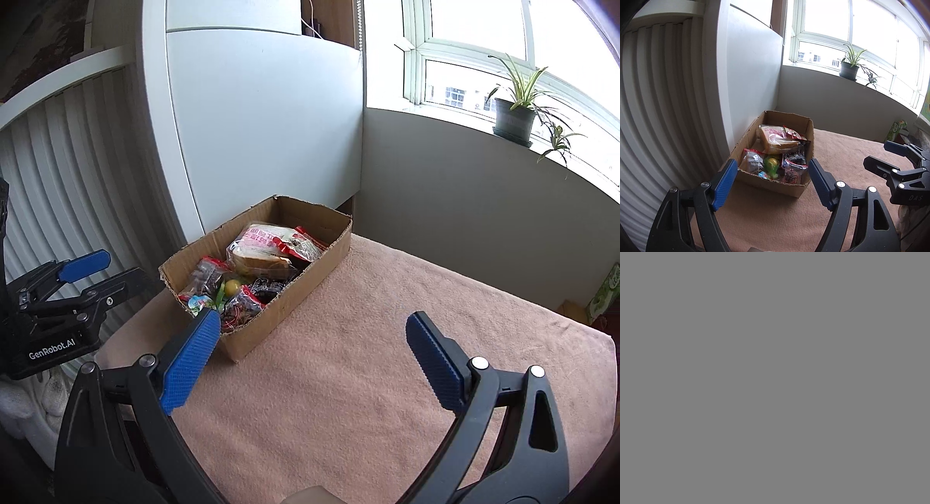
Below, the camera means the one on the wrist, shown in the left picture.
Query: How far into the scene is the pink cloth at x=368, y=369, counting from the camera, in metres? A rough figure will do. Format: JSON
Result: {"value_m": 0.24}
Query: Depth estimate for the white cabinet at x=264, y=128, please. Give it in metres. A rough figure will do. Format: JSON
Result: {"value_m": 0.42}
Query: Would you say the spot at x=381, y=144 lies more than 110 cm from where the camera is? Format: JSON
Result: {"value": false}
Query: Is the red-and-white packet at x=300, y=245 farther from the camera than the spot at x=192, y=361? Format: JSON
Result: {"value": true}
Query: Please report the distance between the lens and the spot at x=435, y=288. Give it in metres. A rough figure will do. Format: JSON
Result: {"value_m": 0.32}
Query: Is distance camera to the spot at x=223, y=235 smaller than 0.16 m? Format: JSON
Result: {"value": false}
